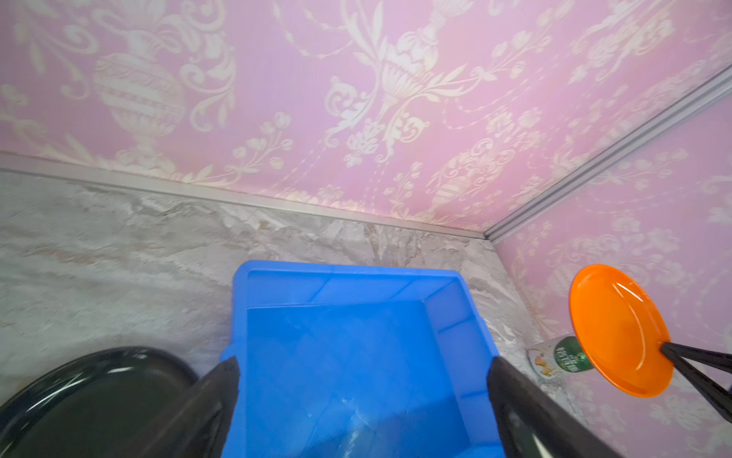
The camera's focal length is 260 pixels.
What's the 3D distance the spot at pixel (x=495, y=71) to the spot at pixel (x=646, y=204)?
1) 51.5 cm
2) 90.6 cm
1) 51.5 cm
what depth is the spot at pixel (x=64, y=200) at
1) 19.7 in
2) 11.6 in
2) 11.6 in
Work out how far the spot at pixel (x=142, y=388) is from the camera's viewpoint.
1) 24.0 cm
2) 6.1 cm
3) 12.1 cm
1) 24.0 cm
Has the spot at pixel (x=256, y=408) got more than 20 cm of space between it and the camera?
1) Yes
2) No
1) Yes
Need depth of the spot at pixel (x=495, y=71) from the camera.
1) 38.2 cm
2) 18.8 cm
1) 38.2 cm
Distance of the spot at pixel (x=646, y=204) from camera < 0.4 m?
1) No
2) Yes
1) No
